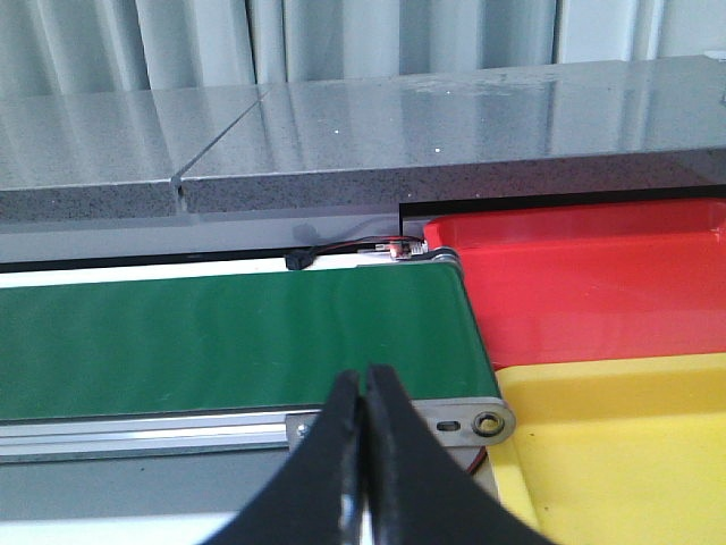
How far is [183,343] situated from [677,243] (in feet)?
1.574

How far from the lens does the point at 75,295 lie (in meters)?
0.394

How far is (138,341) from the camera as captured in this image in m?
0.340

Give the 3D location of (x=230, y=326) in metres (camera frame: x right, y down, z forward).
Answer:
(-0.085, 0.041, 0.347)

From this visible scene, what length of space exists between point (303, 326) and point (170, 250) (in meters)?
0.310

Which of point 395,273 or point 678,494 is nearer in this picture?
point 678,494

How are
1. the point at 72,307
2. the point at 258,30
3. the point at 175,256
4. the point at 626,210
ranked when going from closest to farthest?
the point at 72,307 → the point at 626,210 → the point at 175,256 → the point at 258,30

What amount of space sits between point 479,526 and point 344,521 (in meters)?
0.015

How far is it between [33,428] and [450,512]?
0.288 m

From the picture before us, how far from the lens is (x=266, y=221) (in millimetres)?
574

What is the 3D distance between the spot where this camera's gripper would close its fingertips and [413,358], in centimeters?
19.0

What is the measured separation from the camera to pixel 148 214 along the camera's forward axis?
1.834ft

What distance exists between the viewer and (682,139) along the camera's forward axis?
55.2 cm

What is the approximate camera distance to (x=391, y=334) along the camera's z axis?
327 mm

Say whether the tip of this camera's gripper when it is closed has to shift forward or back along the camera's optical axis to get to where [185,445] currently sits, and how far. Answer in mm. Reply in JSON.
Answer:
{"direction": "forward", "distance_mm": 168}

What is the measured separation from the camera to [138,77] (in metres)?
1.111

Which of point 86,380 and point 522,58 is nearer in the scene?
point 86,380

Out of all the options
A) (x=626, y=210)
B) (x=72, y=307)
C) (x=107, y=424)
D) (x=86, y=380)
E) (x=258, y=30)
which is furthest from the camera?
(x=258, y=30)

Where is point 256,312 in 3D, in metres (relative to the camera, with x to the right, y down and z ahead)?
(-0.071, 0.034, 0.358)

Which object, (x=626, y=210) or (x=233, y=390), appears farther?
(x=626, y=210)

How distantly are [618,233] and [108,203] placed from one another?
0.508 meters

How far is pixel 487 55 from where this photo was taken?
42.39 inches

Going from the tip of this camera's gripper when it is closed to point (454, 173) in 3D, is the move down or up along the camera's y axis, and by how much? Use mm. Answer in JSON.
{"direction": "up", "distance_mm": 115}

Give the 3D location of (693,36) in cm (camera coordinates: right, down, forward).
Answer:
(59.2, -40.4, 101.3)

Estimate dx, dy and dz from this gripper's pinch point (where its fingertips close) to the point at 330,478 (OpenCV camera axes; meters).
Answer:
(-0.006, -0.003, -0.042)

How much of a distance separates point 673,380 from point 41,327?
1.287 ft

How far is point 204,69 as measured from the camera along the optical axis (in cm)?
110.2
